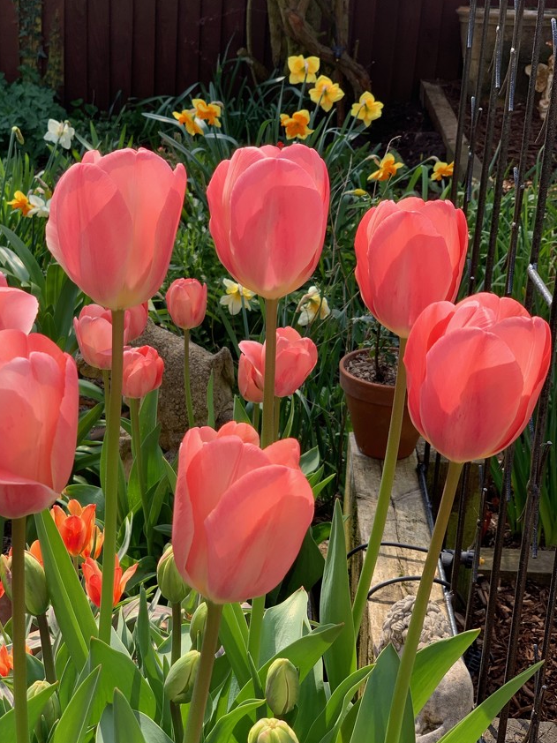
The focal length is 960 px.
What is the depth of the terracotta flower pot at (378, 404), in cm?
227.1
